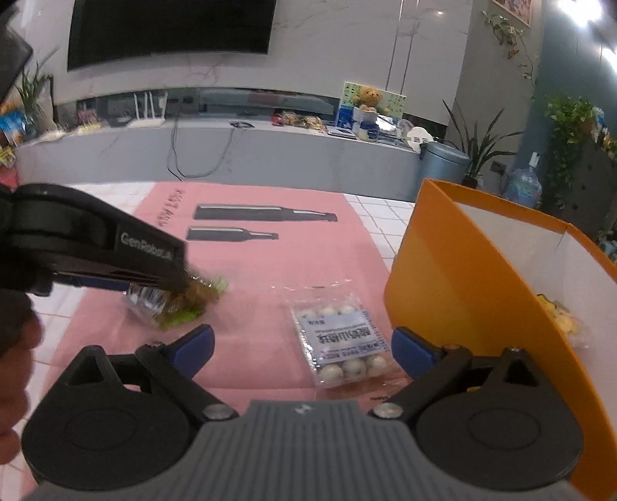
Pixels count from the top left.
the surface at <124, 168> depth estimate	1.197 m
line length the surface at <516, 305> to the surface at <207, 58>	1.612 m
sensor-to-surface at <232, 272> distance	0.248 m
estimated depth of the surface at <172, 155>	1.216 m
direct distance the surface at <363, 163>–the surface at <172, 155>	0.934 m
